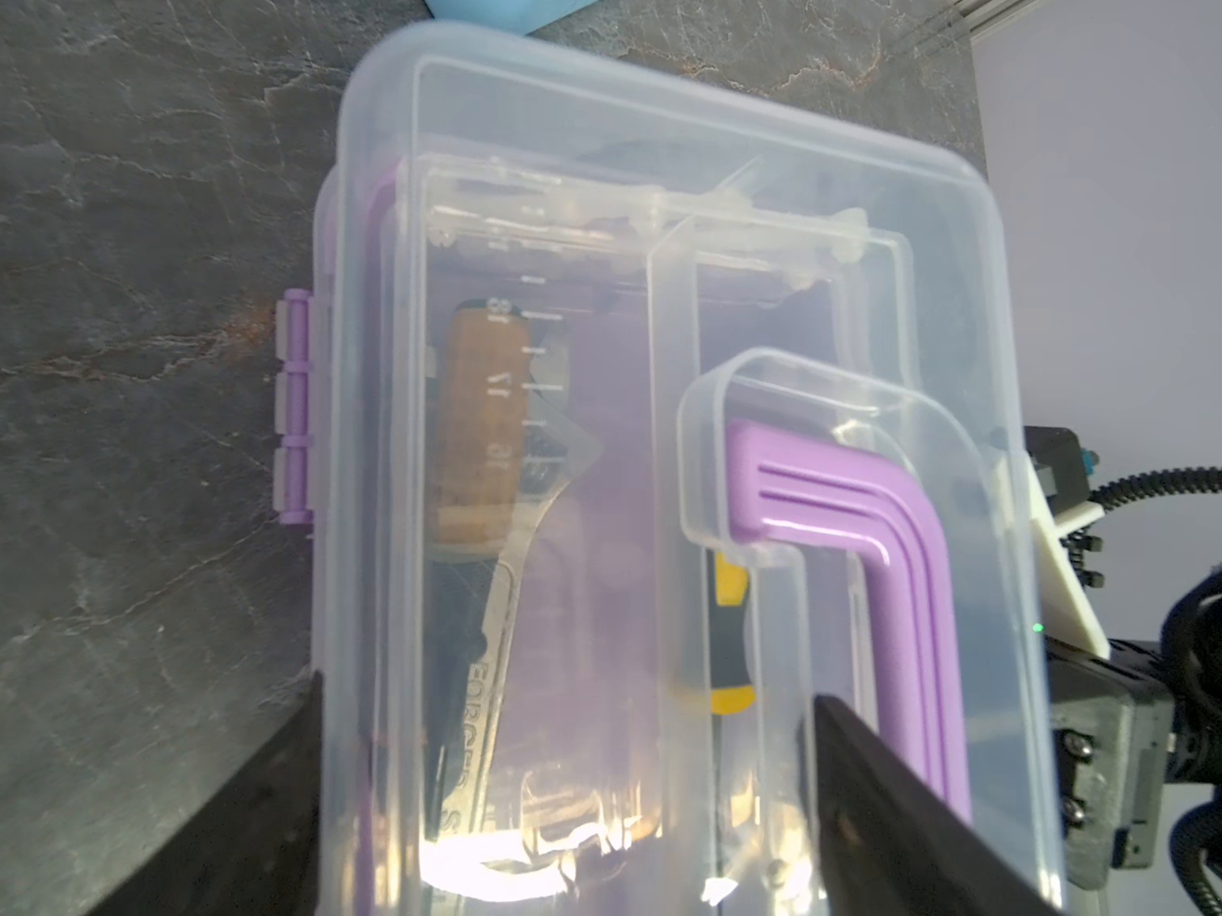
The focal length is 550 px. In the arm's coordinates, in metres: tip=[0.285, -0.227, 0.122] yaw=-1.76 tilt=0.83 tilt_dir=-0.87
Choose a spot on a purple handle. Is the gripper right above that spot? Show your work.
Purple handle: at (811, 493)
Spot straight below the gripper: (369, 623)
Error right in the picture: about 0.040 m
Error up in the picture: about 0.039 m
Picture right, in the arm's axes = (cos(yaw), sin(yaw)) = (cos(-1.76), sin(-1.76)) = (-0.188, -0.982)
Picture up, in the arm's axes = (-sin(yaw), cos(yaw)) = (0.982, -0.188)
Move = error right * picture right + error up * picture up = 0.040 * (-0.188, -0.982) + 0.039 * (0.982, -0.188) = (0.031, -0.047) m
Goal = tip + move = (0.285, -0.227) + (0.031, -0.047) = (0.316, -0.274) m
Length of the move = sqrt(0.031^2 + (-0.047)^2) = 0.056 m
Lined up (within 0.02 m)? 0.056 >= 0.02, so no
